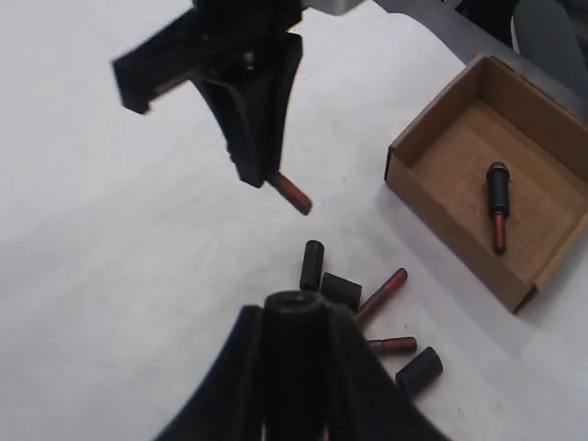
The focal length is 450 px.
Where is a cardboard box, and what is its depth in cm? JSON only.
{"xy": [491, 117], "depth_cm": 39.3}
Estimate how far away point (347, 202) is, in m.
0.377
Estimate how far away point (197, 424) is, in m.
0.076
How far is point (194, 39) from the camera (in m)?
0.216
